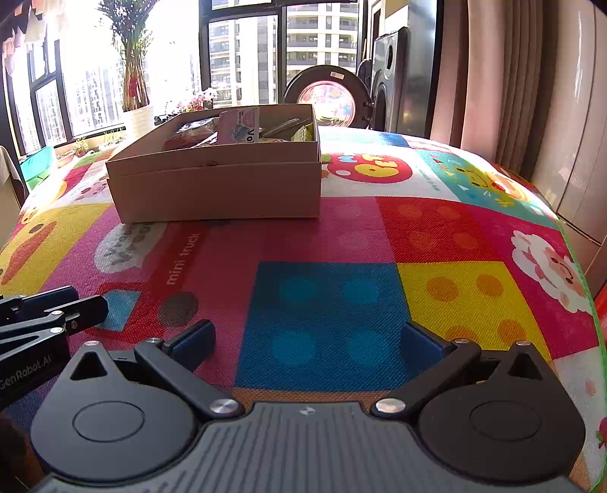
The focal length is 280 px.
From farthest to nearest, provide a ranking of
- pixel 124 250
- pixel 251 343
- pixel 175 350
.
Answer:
1. pixel 124 250
2. pixel 251 343
3. pixel 175 350

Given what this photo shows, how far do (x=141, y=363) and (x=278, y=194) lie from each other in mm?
185

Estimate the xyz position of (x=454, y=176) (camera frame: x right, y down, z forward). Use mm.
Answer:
(215, -116, 366)

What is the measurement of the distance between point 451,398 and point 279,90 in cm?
257.7

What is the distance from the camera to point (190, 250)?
210 millimetres

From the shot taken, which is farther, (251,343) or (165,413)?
(251,343)

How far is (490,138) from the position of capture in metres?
0.54

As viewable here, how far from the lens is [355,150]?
16.48 inches

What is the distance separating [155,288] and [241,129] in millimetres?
211

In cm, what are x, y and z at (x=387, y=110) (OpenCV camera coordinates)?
(33.4, -60.5, 104.0)

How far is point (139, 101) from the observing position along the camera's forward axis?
1824 millimetres

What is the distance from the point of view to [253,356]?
142mm

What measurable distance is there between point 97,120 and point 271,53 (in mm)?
2008

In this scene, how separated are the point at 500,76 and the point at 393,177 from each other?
46.2 cm

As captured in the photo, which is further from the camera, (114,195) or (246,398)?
(114,195)

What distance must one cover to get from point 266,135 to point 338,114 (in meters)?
1.38

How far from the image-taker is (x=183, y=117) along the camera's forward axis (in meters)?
0.36

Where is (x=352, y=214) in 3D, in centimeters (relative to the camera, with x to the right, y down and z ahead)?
(4.2, -3.8, 26.3)

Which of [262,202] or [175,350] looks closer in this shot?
[175,350]

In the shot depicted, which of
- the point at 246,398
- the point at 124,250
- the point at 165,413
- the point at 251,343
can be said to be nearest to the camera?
the point at 165,413

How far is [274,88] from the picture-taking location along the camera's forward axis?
2.21 metres

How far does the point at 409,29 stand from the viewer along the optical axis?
2.337 ft

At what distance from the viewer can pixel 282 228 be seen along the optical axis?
0.777ft
